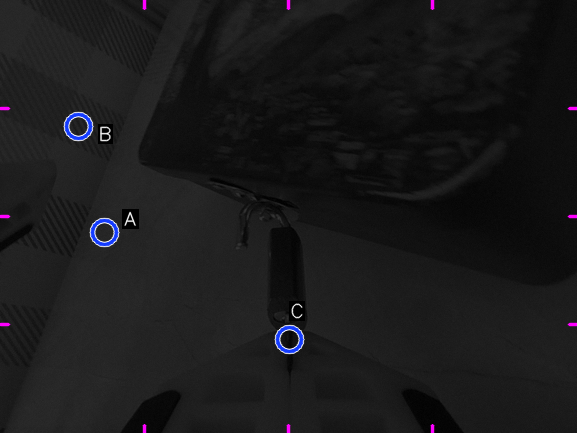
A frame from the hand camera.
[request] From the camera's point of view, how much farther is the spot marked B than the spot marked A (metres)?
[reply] approximately 0.148m
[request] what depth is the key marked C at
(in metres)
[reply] approximately 0.084m
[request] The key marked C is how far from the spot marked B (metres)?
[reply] approximately 0.639m
